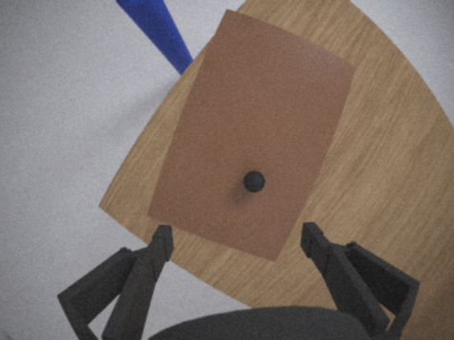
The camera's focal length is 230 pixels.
What two moves in the plane normal to the approach direction would put the TCP in line with pixel (332, 63)? Measure in metres. Answer in a sentence.
Answer:
Lining the jaws up with pixel (332, 63) requires a translation of 0.205 metres to the right and 0.221 metres up.
What two moves in the plane normal to the approach direction would put the TCP in line with pixel (278, 16)? Measure in metres. Answer in a sentence.
Answer:
Lining the jaws up with pixel (278, 16) requires a translation of 0.098 metres to the right and 0.314 metres up.
How far must the jaws travel forward to reach the level of pixel (278, 16)? Measure in metres. Answer in a sentence.
Answer:
Looking down the gripper's axis, the fingertips are behind pixel (278, 16) by 0.263 metres.
Fingertips to the ball: how far? Measure in metres. Answer in a sentence.
Answer:
The Euclidean distance from the gripper fingertips to the ball is 0.219 metres.
